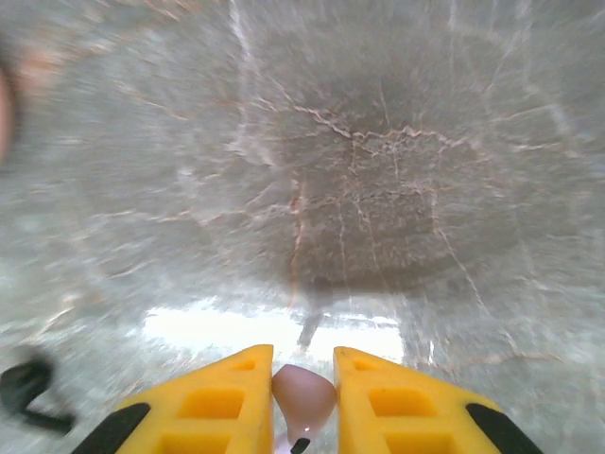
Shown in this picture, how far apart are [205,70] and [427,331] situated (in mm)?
99

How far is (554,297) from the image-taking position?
0.10 meters

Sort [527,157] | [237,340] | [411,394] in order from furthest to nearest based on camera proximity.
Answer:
[237,340] > [527,157] > [411,394]

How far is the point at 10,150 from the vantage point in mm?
113

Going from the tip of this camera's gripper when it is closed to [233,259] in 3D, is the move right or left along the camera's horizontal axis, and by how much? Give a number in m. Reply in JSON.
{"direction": "left", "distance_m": 0.023}

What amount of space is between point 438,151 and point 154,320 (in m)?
0.10

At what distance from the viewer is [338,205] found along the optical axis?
0.11 meters

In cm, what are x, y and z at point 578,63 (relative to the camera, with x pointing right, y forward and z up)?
(6.6, 8.9, 3.9)

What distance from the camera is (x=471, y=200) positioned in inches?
3.97

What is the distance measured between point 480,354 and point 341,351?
54mm

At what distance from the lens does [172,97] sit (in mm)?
103

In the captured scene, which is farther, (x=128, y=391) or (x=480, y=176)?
(x=128, y=391)

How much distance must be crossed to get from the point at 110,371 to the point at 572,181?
15.9cm

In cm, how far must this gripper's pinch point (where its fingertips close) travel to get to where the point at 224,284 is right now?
3.9

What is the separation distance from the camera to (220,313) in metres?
0.12

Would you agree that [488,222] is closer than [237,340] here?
Yes

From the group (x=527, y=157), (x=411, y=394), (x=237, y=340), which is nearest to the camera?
(x=411, y=394)

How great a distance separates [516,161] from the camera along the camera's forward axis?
0.10m

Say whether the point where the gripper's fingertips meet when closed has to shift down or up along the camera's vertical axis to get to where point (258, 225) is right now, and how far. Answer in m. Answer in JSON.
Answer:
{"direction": "up", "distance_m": 0.035}

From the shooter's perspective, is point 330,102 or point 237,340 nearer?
point 330,102

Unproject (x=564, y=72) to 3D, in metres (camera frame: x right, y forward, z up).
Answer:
(0.063, 0.090, 0.037)

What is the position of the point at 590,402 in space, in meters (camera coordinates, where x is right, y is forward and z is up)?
(0.087, 0.113, -0.055)

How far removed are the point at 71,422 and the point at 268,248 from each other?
10.7 cm

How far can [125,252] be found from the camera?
118mm

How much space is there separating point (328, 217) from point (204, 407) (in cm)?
5.8

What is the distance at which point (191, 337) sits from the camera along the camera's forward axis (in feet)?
0.41

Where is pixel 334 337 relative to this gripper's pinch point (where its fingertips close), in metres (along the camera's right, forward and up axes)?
(0.008, 0.024, -0.001)
